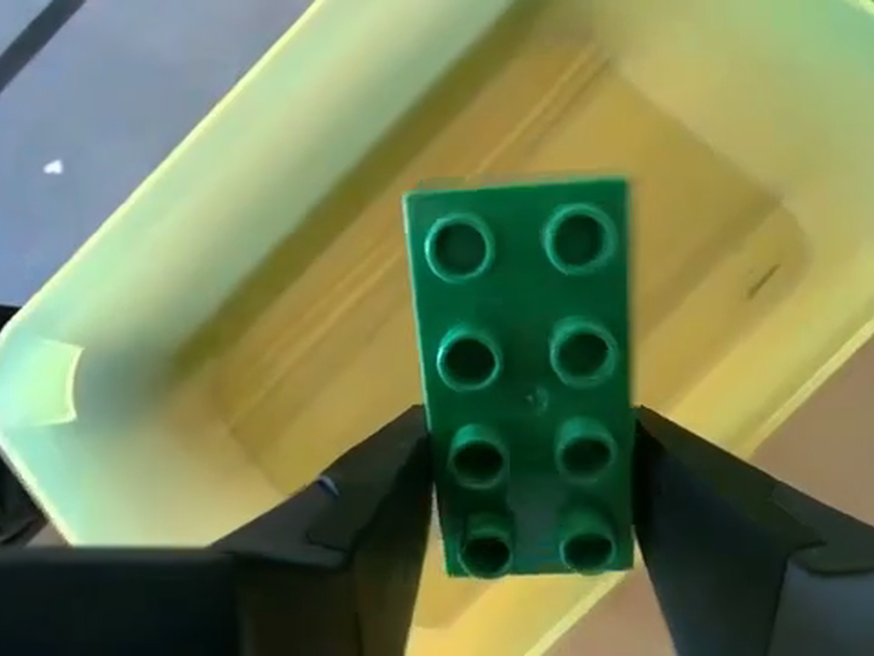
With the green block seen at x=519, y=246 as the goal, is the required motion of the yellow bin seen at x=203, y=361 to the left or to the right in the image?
right
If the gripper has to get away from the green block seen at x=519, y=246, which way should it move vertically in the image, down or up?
down
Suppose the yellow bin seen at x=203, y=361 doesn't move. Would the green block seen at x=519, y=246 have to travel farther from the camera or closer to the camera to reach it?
farther
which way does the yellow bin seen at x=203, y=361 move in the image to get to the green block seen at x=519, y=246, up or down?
up
